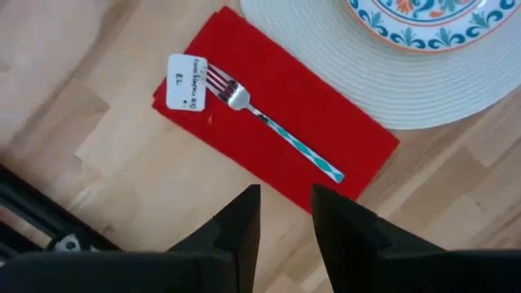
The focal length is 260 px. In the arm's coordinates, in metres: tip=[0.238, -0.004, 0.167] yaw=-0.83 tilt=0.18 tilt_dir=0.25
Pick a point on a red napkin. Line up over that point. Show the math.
Red napkin: pixel (326, 122)
Going straight down, the gripper lands at: (259, 138)
Offset right in the picture: about 0.069 m
Offset up in the picture: about 0.014 m
Picture right, in the arm's axes = (cos(yaw), sin(yaw)) = (cos(-0.83), sin(-0.83)) = (0.675, -0.738)
Picture up, in the arm's axes = (-sin(yaw), cos(yaw)) = (0.738, 0.675)
Move = offset right * picture right + offset up * picture up = 0.069 * (0.675, -0.738) + 0.014 * (0.738, 0.675) = (0.057, -0.041) m
Goal = tip + move = (0.238, -0.004) + (0.057, -0.041) = (0.295, -0.045) m
Distance to move = sqrt(0.057^2 + (-0.041)^2) = 0.070 m
Lined up to begin with (within 0.02 m)? 0.070 >= 0.02, so no
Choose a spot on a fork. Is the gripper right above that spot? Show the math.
Fork: pixel (269, 122)
Going straight down, the gripper lands at: (259, 138)
Offset right in the picture: about 0.010 m
Offset up in the picture: about 0.015 m
Picture right, in the arm's axes = (cos(yaw), sin(yaw)) = (cos(-0.83), sin(-0.83)) = (0.675, -0.738)
Picture up, in the arm's axes = (-sin(yaw), cos(yaw)) = (0.738, 0.675)
Move = offset right * picture right + offset up * picture up = 0.010 * (0.675, -0.738) + 0.015 * (0.738, 0.675) = (0.018, 0.003) m
Goal = tip + move = (0.238, -0.004) + (0.018, 0.003) = (0.256, -0.001) m
Distance to move = sqrt(0.018^2 + 0.003^2) = 0.018 m
Lined up (within 0.02 m)? 0.018 < 0.02, so yes
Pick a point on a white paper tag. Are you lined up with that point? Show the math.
White paper tag: pixel (186, 80)
Going straight down, the gripper lands at: (259, 138)
Offset right in the picture: about -0.068 m
Offset up in the picture: about 0.056 m
Picture right, in the arm's axes = (cos(yaw), sin(yaw)) = (cos(-0.83), sin(-0.83)) = (0.675, -0.738)
Picture up, in the arm's axes = (-sin(yaw), cos(yaw)) = (0.738, 0.675)
Move = offset right * picture right + offset up * picture up = -0.068 * (0.675, -0.738) + 0.056 * (0.738, 0.675) = (-0.005, 0.088) m
Goal = tip + move = (0.238, -0.004) + (-0.005, 0.088) = (0.233, 0.084) m
Distance to move = sqrt((-0.005)^2 + 0.088^2) = 0.088 m
Lined up (within 0.02 m)? 0.088 >= 0.02, so no
